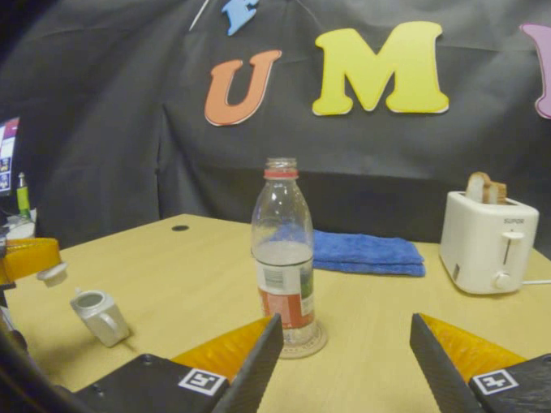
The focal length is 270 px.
Operator: Determine whether point (x=363, y=74) or the worktop at (x=363, y=394) is closer to the camera. Tell me briefly.
Robot: The worktop at (x=363, y=394), by the look of it.
Operator: Point (x=164, y=261): more than 10 inches from the lens or not?
Robot: Yep.
Operator: how far away is point (x=310, y=45) from the worktop at (x=363, y=394)
Use inches. Tell me briefly.
Robot: 37 inches or so.
